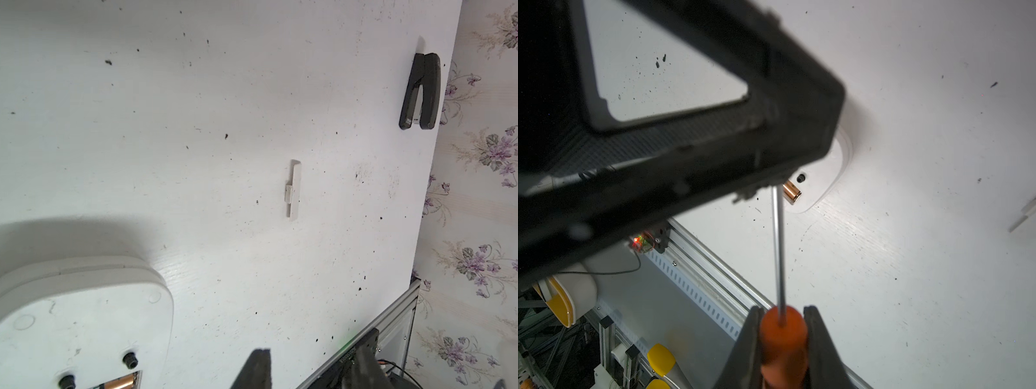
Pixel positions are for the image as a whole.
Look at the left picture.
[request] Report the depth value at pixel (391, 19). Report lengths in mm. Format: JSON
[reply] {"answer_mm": 347}
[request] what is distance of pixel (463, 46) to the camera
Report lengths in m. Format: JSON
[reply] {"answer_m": 0.543}
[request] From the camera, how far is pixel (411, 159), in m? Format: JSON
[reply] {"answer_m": 0.475}
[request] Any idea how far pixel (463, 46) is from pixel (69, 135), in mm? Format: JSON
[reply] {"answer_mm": 692}
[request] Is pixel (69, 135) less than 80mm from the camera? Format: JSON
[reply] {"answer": false}
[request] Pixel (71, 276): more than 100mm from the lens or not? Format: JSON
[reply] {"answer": true}
